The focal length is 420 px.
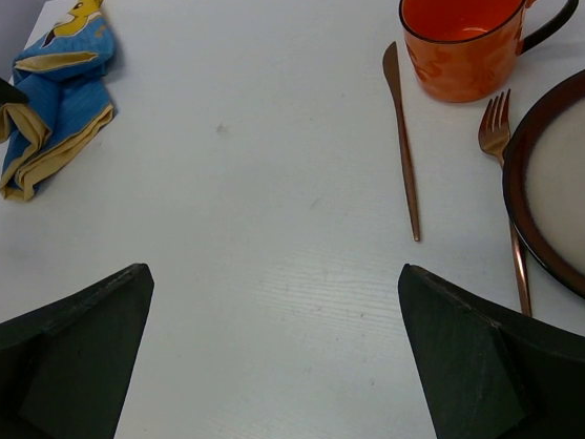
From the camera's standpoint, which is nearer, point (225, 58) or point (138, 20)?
point (225, 58)

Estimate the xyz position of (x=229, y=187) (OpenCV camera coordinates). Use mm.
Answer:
(-66, -34, 431)

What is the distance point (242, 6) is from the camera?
1.717 ft

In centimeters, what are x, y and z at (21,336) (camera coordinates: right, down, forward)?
(-5.3, 2.3, 7.8)

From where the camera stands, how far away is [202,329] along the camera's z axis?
0.39 metres

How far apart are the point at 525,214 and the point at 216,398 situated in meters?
0.29

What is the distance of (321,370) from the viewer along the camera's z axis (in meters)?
0.34

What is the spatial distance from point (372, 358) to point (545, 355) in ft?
0.90

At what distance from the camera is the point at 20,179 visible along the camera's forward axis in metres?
0.53

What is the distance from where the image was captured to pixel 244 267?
1.295 feet

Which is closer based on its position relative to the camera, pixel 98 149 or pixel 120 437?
pixel 120 437

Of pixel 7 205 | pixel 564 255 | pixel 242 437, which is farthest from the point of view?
pixel 7 205

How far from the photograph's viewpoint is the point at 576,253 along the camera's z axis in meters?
0.30

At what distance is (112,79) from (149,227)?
0.861 feet

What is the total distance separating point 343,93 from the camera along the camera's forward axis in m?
0.42

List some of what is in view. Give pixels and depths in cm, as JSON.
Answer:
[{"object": "fork", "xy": [494, 138], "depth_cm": 34.2}, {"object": "knife", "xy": [402, 143], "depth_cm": 37.6}, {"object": "orange mug", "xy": [465, 27], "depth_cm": 36.9}, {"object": "dark plate", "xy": [571, 185], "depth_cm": 31.6}]

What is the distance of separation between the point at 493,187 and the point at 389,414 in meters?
0.19

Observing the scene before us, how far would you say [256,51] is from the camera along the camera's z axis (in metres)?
0.49
